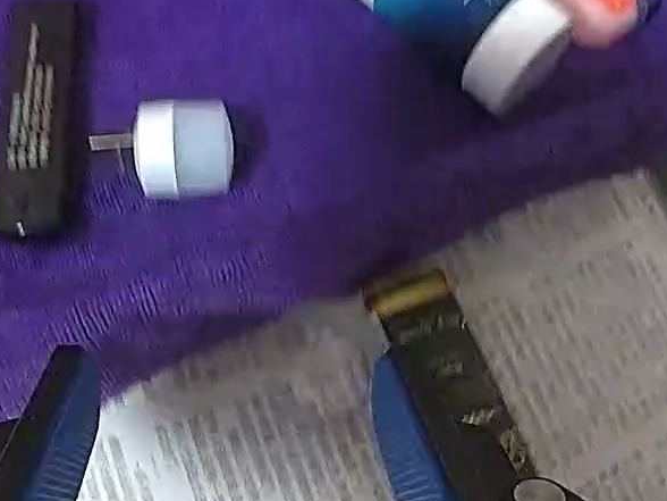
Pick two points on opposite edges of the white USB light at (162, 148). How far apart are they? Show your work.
Real size ≈ 2.4 cm
Edge pixels: (162, 101), (162, 199)
Apparent size = 199 − 101 = 98 px
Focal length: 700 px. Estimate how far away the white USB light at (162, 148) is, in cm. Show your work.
Depth = focal length × real size ÷ apparent size = 700 × 2.4 ÷ 98 = 17.1 cm
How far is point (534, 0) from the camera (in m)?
0.17
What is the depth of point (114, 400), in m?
0.16
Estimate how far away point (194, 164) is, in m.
0.17
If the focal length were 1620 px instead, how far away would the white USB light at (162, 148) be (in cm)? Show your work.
Depth = focal length × real size ÷ apparent size = 1620 × 2.4 ÷ 98 = 39.7 cm
